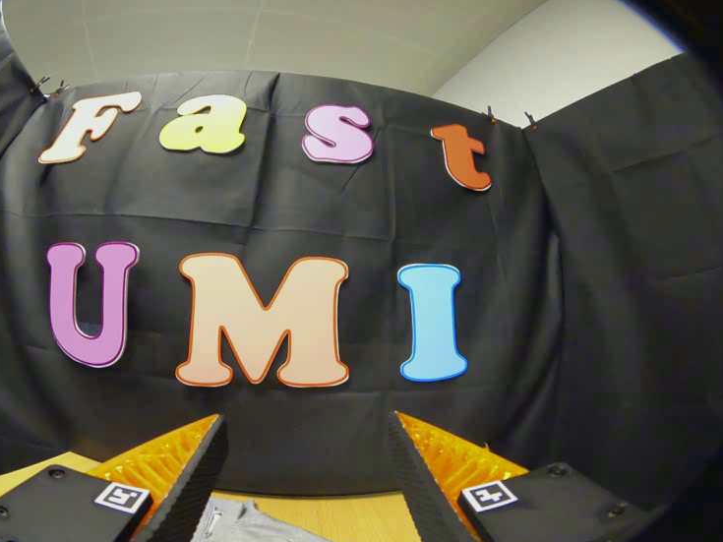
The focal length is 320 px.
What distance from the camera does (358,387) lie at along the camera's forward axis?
642 mm

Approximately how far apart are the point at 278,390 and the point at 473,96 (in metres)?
2.60

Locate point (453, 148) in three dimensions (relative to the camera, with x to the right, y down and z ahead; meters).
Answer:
(0.327, -0.469, 0.969)

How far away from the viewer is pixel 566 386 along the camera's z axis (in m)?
0.77

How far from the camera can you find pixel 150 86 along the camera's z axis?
63.2 cm

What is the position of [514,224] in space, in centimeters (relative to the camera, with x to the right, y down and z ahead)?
(49.9, -16.9, 92.4)

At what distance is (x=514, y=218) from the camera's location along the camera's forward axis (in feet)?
3.06

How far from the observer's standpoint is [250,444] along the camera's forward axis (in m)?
0.56

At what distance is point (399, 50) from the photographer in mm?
2120

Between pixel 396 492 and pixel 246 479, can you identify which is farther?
pixel 396 492

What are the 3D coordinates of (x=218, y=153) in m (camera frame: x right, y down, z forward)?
(-0.336, -0.332, 0.666)

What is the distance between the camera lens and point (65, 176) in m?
0.47

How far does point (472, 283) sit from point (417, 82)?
278.9 centimetres

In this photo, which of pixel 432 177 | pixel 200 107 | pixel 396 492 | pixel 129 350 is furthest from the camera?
pixel 432 177

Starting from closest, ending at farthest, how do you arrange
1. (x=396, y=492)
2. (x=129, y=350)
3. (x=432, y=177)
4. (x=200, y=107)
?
1. (x=129, y=350)
2. (x=396, y=492)
3. (x=200, y=107)
4. (x=432, y=177)

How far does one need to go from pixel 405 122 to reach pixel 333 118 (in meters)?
0.26

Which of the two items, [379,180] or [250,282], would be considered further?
[379,180]

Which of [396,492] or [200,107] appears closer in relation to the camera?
[396,492]

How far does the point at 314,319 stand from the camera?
25.89 inches

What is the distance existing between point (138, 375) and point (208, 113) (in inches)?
30.73

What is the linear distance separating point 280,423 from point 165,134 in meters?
0.84

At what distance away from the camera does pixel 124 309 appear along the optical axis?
50.6 centimetres

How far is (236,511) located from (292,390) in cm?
34.7
